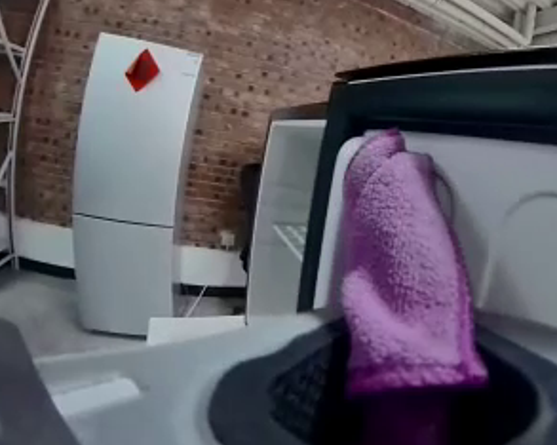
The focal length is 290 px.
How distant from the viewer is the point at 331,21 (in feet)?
5.611

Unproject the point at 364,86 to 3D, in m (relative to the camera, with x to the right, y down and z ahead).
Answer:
(0.042, -0.073, 0.138)

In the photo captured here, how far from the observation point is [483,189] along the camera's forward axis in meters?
0.087

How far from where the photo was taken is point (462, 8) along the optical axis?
140.2 centimetres

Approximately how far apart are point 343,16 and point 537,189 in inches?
86.43

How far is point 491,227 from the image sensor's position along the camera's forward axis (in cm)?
8.5

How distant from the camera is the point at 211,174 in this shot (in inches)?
77.33

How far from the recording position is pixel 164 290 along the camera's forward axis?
1536 millimetres

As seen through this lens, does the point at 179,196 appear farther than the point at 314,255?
Yes

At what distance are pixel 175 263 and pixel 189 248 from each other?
0.350 metres

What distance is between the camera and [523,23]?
139.8 cm

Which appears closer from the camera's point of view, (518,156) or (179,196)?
(518,156)

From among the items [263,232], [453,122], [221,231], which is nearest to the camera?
[453,122]

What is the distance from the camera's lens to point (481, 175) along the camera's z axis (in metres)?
0.087

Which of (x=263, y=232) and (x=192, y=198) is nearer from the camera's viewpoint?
(x=263, y=232)

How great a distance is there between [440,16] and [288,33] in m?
1.212

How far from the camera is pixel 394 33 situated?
68.83 inches

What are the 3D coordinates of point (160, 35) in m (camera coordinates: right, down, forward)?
(-0.830, -1.103, 1.672)

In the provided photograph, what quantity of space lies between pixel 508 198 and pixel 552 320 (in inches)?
1.79

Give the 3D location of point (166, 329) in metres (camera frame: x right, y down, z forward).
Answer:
(-0.243, 0.225, 0.643)

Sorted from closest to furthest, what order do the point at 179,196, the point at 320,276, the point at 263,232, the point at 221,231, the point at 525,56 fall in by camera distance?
the point at 525,56, the point at 320,276, the point at 263,232, the point at 179,196, the point at 221,231

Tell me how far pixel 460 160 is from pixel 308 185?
469mm

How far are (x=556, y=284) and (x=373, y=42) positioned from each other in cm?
223.3
